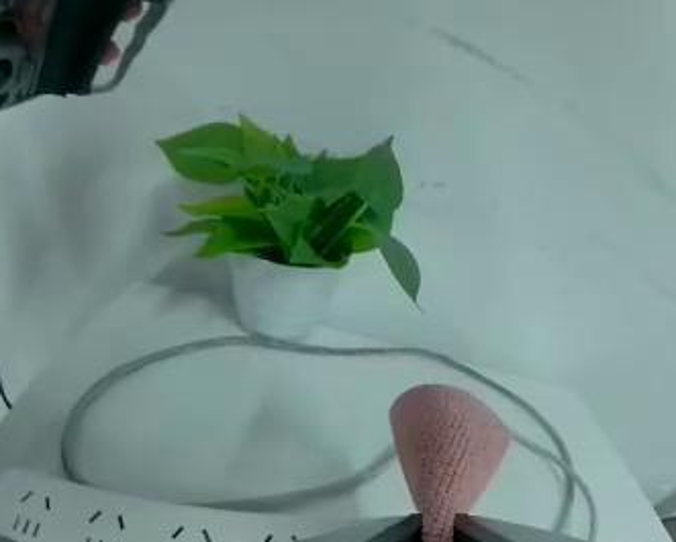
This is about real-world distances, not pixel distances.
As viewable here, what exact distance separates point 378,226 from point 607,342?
396 millimetres

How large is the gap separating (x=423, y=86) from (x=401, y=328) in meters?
0.257

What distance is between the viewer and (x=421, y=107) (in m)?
0.290

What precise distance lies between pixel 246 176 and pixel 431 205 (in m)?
0.177

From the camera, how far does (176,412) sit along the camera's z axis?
216mm

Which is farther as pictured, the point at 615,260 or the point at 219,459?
the point at 615,260

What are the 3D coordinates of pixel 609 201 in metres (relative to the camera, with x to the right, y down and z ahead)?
(0.303, -0.106, 0.281)

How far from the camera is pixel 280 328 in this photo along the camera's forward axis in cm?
29.3

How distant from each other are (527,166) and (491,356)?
246mm

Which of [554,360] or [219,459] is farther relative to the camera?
[554,360]

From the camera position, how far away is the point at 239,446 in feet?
0.653

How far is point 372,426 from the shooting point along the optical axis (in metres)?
0.236

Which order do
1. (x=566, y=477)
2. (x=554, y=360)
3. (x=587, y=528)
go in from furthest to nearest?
1. (x=554, y=360)
2. (x=566, y=477)
3. (x=587, y=528)

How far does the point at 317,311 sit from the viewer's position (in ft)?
0.980

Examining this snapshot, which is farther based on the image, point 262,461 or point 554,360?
point 554,360

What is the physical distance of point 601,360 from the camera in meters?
0.356

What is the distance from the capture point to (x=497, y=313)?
0.349 metres

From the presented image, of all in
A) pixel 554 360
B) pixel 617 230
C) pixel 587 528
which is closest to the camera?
pixel 587 528

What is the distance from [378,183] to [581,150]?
224mm

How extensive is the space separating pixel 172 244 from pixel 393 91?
27.2cm

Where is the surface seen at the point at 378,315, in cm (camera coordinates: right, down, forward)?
(4.6, 5.1, 36.1)

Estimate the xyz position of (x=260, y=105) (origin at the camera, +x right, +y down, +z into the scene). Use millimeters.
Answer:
(-79, -157, 309)

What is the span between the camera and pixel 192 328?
30.7 centimetres
